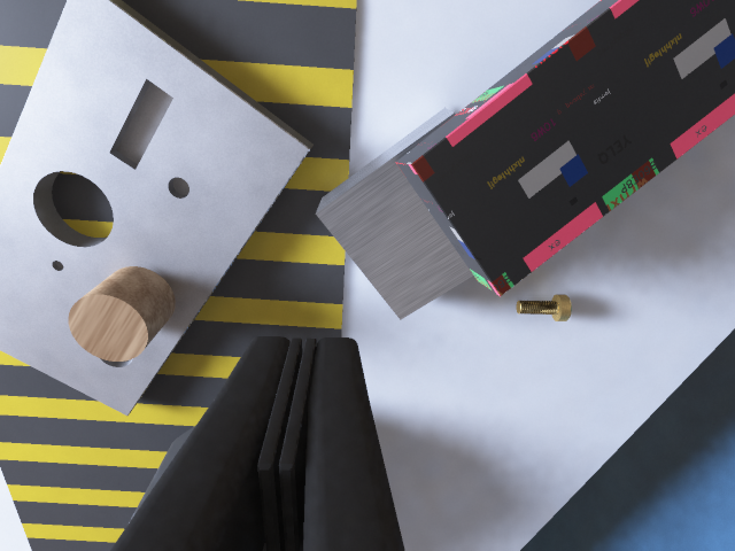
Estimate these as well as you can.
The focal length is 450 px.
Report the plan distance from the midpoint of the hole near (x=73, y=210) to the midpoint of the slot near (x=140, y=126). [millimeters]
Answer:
59
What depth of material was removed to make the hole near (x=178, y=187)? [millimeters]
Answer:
6
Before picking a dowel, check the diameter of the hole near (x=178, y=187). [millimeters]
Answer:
10
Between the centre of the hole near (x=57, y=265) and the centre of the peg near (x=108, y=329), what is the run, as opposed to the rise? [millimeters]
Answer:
45
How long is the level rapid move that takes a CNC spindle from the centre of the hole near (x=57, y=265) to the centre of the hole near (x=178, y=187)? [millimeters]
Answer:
83
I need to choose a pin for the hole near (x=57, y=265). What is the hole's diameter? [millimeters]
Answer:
6
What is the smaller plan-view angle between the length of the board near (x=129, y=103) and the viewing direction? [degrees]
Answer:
35
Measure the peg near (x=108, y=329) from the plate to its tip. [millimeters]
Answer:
33
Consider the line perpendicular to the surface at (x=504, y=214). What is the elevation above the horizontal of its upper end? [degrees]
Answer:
76
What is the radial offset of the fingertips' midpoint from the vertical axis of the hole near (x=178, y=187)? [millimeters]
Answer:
83
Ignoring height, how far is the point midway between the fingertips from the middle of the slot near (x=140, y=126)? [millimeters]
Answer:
101
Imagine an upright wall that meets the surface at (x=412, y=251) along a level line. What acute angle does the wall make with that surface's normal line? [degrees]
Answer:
0
